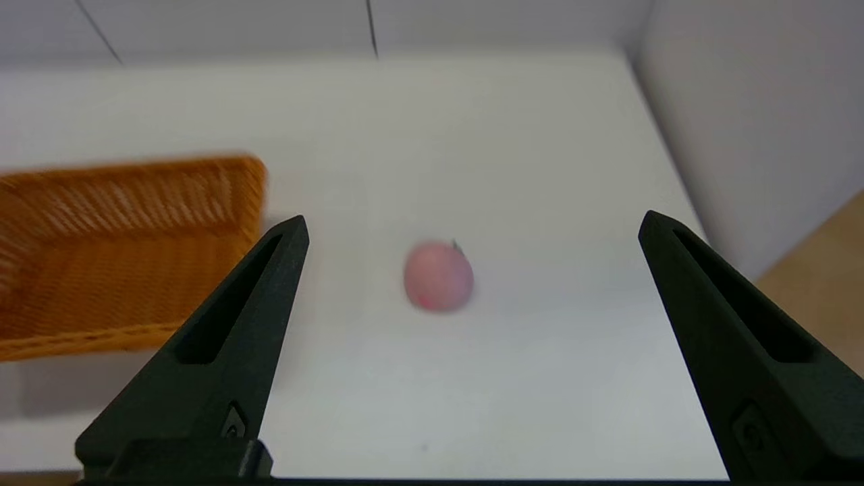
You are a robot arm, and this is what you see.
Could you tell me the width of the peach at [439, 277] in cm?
6.5 cm.
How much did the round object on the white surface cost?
The photograph cannot show its price.
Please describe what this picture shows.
The picture shows a pink, round, fruit-like object on a white surface between two dark gripper fingers, with a woven-looking basket to the left.
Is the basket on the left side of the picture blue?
No, the basket on the left is orange-brown.
